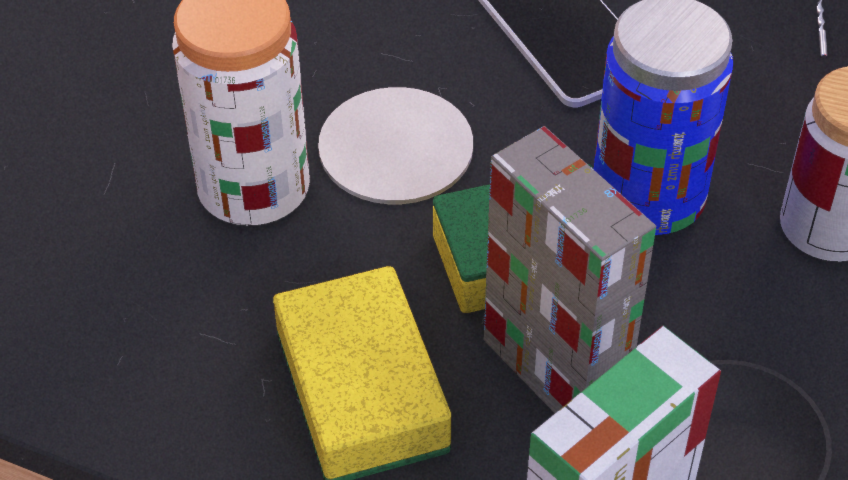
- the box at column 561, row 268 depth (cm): 84.1
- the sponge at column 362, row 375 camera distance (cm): 91.0
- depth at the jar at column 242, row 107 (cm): 94.2
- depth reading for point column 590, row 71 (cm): 110.7
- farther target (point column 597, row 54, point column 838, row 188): point column 597, row 54
